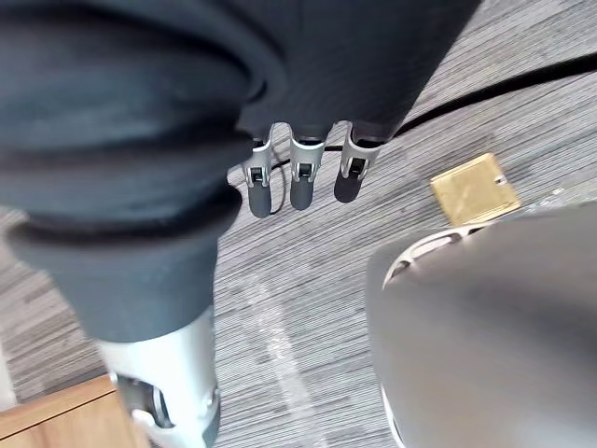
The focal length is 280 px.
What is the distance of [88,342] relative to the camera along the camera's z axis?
2.516 ft

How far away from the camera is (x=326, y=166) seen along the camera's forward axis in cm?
61.8

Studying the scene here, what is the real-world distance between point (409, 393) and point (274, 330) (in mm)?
507

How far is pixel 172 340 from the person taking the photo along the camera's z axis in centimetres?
6.2

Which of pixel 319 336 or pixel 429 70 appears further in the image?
pixel 319 336

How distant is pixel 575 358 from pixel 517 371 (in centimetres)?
1.7

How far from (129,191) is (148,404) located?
0.162 feet

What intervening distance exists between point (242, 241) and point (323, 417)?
1.329ft

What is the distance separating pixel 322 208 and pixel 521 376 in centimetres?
52.5

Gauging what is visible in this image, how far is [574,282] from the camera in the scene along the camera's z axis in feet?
0.259

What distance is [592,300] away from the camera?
0.240 ft

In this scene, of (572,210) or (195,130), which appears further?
(572,210)

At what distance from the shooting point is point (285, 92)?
5.6cm

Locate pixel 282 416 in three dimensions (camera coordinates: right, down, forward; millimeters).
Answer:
(-16, 375, 590)

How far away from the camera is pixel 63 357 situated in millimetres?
788

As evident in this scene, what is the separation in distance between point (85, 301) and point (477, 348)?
0.338ft

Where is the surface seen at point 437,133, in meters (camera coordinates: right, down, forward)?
(0.293, -0.204, 0.556)

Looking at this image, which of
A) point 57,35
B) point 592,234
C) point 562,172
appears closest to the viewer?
point 57,35

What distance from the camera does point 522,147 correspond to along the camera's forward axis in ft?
1.674

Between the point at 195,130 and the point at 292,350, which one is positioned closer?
the point at 195,130

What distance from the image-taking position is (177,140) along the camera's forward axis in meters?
0.045

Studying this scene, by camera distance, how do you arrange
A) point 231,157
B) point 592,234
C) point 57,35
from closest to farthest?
point 57,35 < point 231,157 < point 592,234

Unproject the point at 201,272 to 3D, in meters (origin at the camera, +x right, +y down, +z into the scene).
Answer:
(-0.019, 0.008, 0.061)
